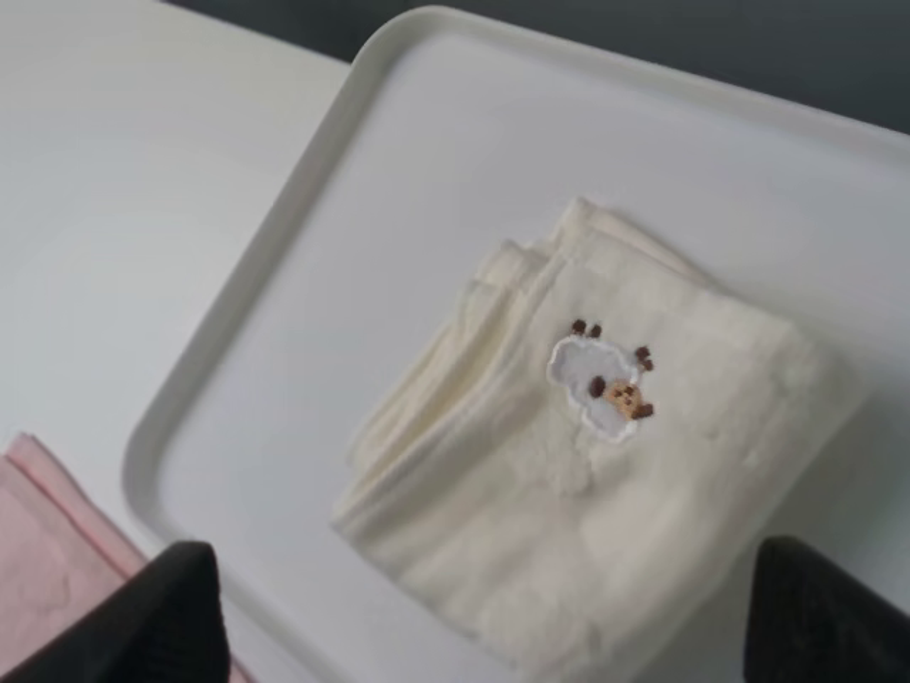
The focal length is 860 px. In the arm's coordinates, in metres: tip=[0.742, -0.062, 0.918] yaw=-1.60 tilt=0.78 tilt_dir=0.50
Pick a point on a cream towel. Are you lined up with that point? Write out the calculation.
Cream towel: at (612, 485)
Spot straight below the gripper: (680, 568)
Gap right in the image ≈ -0.021 m
Gap up in the image ≈ 0.025 m
Image right, in the arm's axes = (cos(yaw), sin(yaw)) = (cos(-1.60), sin(-1.60)) = (-0.029, -1.000)
Image up, in the arm's axes = (-sin(yaw), cos(yaw)) = (1.000, -0.029)
Move = gap right × image right + gap up × image up = -0.021 × (-0.029, -1.000) + 0.025 × (1.000, -0.029) = (0.026, 0.020) m
New position = tip + move = (0.742, -0.062) + (0.026, 0.020) = (0.768, -0.042) m
Length of the move = √(0.026² + 0.020²) = 0.033 m
Lined up (within 0.02 m)? 0.033 ≥ 0.02, so no
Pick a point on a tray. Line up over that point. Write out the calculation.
Tray: at (428, 128)
Spot straight below the gripper: (680, 568)
Gap right in the image ≈ -0.105 m
Gap up in the image ≈ 0.189 m
Image right, in the arm's axes = (cos(yaw), sin(yaw)) = (cos(-1.60), sin(-1.60)) = (-0.029, -1.000)
Image up, in the arm's axes = (-sin(yaw), cos(yaw)) = (1.000, -0.029)
Move = gap right × image right + gap up × image up = -0.105 × (-0.029, -1.000) + 0.189 × (1.000, -0.029) = (0.192, 0.100) m
New position = tip + move = (0.742, -0.062) + (0.192, 0.100) = (0.934, 0.038) m
Length of the move = √(0.192² + 0.100²) = 0.216 m
Lined up already (within 0.02 m)? 0.216 ≥ 0.02, so no
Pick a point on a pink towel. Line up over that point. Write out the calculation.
Pink towel: at (36, 557)
Spot straight below the gripper: (680, 568)
Gap right in the image ≈ -0.294 m
Gap up in the image ≈ 0.007 m
Image right, in the arm's axes = (cos(yaw), sin(yaw)) = (cos(-1.60), sin(-1.60)) = (-0.029, -1.000)
Image up, in the arm's axes = (-sin(yaw), cos(yaw)) = (1.000, -0.029)
Move = gap right × image right + gap up × image up = -0.294 × (-0.029, -1.000) + 0.007 × (1.000, -0.029) = (0.016, 0.294) m
New position = tip + move = (0.742, -0.062) + (0.016, 0.294) = (0.758, 0.232) m
Length of the move = √(0.016² + 0.294²) = 0.294 m
Lined up already (within 0.02 m)? 0.294 ≥ 0.02, so no
